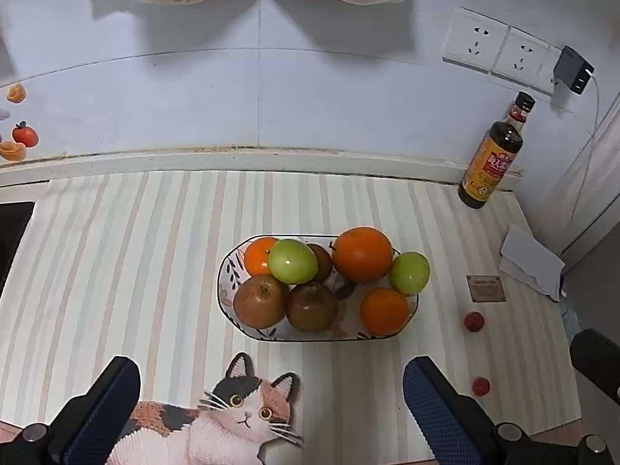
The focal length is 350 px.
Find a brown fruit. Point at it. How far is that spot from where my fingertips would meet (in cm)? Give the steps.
Where the fingertips would meet: pixel (268, 352), depth ≈ 13.1 cm
Brown fruit: pixel (259, 304), depth ≈ 40.1 cm
Ahead = object depth − fingertip depth = 40.1 − 13.1 = 27.0 cm
Right of the fingertips ≈ -1.1 cm
Down from the fingertips ≈ 1.5 cm
Straight-line distance = √(ahead² + right² + down²) = √(27.0² + (-1.1)² + 1.5²) = 27.1 cm
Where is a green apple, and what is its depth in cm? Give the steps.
Pixel: (290, 260)
Edge pixels: (268, 261), (317, 261)
Size in pixels = 317 − 268 = 49 px
Real size ≈ 5.8 cm
Distance = focal length × real size / size in pixels = 350 × 5.8 / 49 = 41.4 cm
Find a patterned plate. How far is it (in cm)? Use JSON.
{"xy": [347, 327], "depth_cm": 44.4}
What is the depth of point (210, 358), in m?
0.431
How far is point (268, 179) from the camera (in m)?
0.589
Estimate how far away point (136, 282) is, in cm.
48.3
